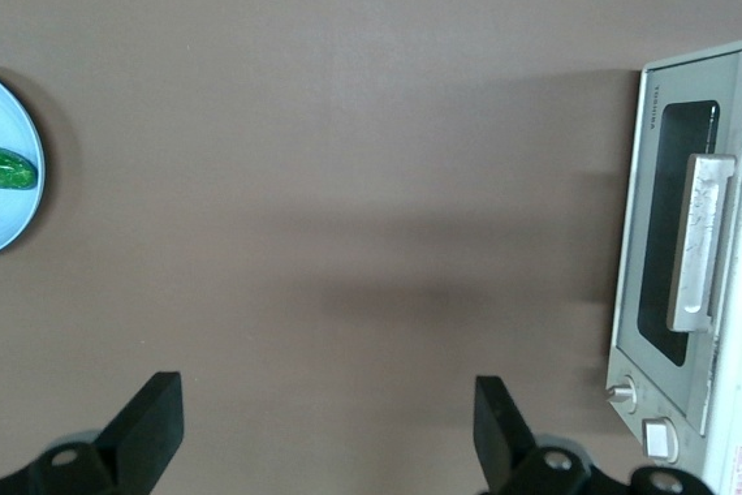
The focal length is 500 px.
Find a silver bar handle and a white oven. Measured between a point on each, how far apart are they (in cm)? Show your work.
Silver bar handle: at (708, 169), depth ≈ 35.8 cm
White oven: at (694, 353), depth ≈ 40.2 cm
Offset in the image plane ≈ 14.7 cm
Depth offset = 40.2 - 35.8 = 4.4 cm
Distance = √(offset in the image plane² + depth offset²) = √(14.7² + 4.4²) = 15.3 cm
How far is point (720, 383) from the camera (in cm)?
37.4
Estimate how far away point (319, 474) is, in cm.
62.4
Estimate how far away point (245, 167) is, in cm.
57.0
